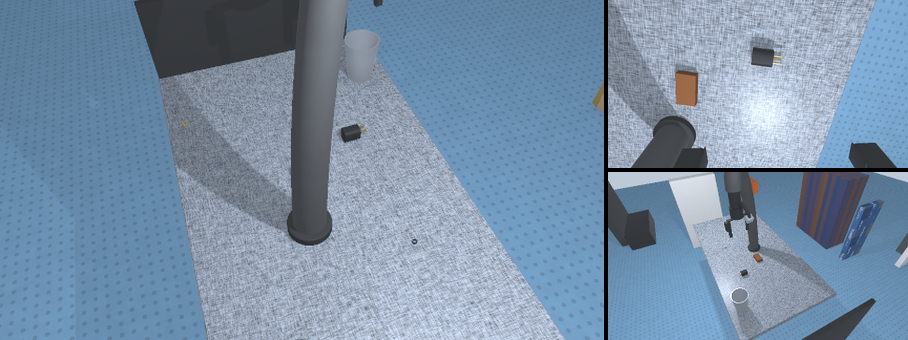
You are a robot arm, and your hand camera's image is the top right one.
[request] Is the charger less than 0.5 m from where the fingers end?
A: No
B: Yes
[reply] B
